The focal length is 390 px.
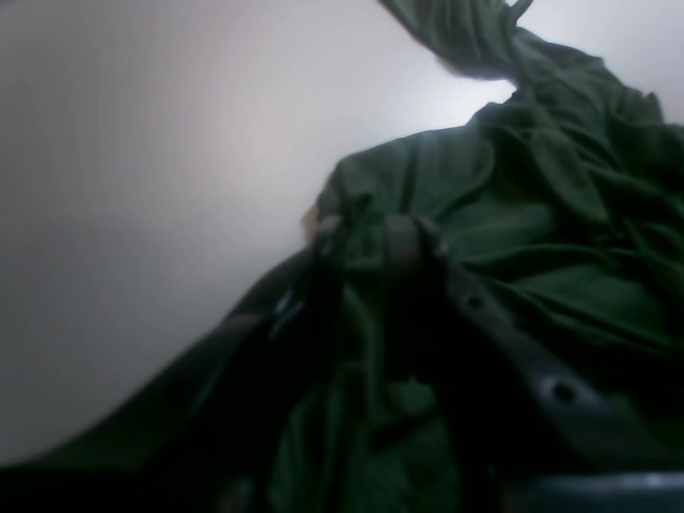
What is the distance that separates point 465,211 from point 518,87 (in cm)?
15.8

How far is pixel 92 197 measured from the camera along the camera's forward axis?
0.231 meters

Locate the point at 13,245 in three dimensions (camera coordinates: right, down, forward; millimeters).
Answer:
(-169, -6, 214)

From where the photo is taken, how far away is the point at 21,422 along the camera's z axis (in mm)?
184

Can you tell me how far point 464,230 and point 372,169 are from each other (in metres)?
0.069

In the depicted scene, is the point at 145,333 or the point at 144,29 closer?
the point at 145,333

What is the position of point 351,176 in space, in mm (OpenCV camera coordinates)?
(7, -49, 238)

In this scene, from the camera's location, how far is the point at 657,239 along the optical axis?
255 millimetres

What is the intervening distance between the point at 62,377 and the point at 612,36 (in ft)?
1.765

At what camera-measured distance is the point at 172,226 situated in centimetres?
23.0

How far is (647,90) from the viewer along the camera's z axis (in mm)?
354

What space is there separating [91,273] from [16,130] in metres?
0.106

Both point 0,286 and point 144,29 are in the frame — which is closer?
point 0,286

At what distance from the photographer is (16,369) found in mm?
192

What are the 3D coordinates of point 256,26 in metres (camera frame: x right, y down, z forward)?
(-0.065, -0.179, 0.309)

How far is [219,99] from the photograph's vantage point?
0.272m

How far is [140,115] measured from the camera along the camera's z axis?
0.845 ft

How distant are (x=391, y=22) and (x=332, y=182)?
0.186 m

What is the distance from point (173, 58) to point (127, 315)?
0.184m

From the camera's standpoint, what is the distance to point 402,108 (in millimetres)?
294

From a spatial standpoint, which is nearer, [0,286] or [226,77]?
[0,286]
